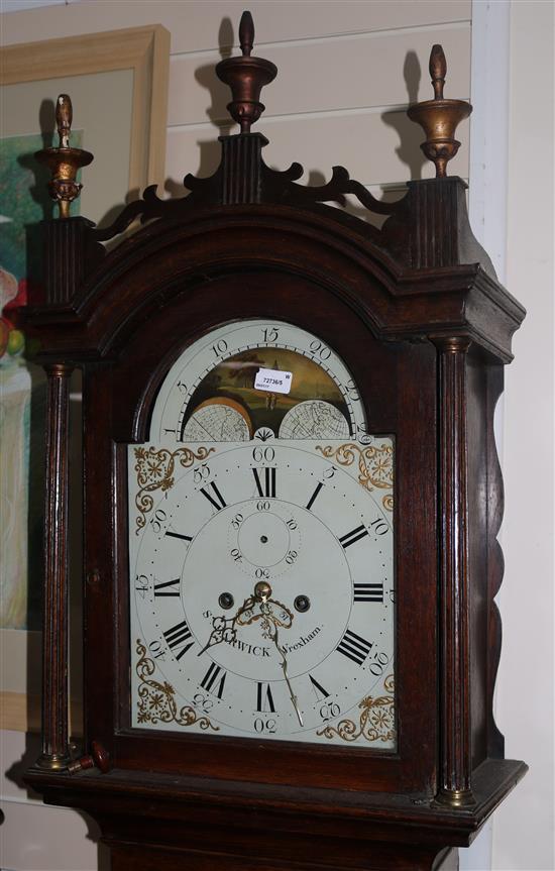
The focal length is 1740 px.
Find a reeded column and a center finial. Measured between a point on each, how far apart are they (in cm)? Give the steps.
Reeded column: pixel (455, 575), depth ≈ 187.5 cm
Center finial: pixel (246, 78), depth ≈ 199.1 cm
Offset across the image ≈ 60.5 cm
Depth offset = 199.1 - 187.5 = 11.6 cm
Straight-line distance = sqrt(offset across the image^2 + depth offset^2) = sqrt(60.5^2 + 11.6^2) = 61.6 cm
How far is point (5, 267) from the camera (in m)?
2.50
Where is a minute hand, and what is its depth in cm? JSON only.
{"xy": [285, 668], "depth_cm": 196.4}
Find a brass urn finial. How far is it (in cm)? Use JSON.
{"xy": [439, 117], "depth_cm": 189.2}
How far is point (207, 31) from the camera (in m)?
2.41
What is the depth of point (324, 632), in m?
1.95
